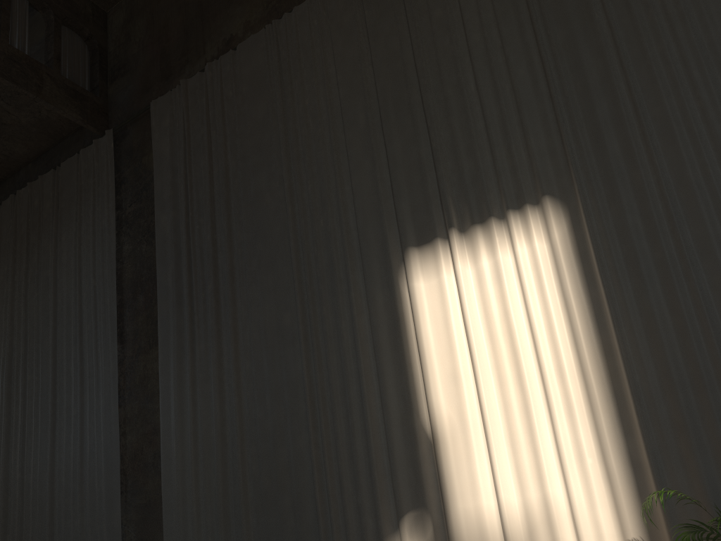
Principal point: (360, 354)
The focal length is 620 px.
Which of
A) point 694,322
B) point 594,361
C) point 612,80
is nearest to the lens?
point 694,322

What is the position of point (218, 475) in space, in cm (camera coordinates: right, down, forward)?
(-181, 155, 790)

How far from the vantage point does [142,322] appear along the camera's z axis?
9.62 meters

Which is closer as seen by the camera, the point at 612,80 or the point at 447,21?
the point at 612,80

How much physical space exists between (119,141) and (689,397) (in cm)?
986

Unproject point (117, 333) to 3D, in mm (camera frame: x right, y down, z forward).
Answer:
(-3894, -331, 9905)

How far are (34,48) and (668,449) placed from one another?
46.7 feet

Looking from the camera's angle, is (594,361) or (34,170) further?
(34,170)

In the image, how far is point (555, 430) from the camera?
5.81m

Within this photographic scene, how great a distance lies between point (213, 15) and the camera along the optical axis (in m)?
10.0

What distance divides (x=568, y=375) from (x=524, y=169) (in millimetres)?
2252

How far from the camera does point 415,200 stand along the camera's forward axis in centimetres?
713

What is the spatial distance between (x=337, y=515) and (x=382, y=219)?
3.45 metres

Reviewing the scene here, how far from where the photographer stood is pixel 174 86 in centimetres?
1027

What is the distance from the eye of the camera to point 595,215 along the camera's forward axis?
6030mm

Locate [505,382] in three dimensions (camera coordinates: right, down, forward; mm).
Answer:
(1445, 286, 6179)

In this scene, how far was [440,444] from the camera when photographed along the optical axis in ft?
20.9

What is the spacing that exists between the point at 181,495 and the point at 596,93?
22.5 feet

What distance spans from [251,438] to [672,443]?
4.77 metres

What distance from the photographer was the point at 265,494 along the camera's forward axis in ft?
24.7

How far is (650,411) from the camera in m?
5.44

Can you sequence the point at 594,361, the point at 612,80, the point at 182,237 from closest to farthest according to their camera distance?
the point at 594,361 < the point at 612,80 < the point at 182,237
